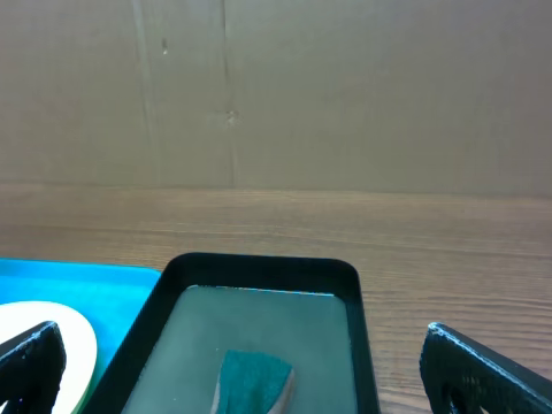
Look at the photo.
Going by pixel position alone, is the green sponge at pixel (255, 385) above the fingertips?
No.
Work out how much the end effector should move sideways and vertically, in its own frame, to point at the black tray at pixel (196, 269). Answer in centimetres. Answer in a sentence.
To center the black tray at pixel (196, 269) on the tool axis, the gripper moves 4.8 centimetres left and 15.3 centimetres down.
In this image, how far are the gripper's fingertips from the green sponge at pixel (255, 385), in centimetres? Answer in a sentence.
The distance from the fingertips to the green sponge at pixel (255, 385) is 18.8 centimetres.
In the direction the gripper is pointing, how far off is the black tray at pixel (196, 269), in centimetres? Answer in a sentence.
The along-axis distance from the fingertips to the black tray at pixel (196, 269) works out to 25.7 centimetres.
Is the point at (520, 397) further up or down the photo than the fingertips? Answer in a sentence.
In the photo, the point at (520, 397) appears further down.
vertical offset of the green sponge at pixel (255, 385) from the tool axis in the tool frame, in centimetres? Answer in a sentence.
In the gripper's frame, the vertical correction needed to align with the green sponge at pixel (255, 385) is 15.1 centimetres down.
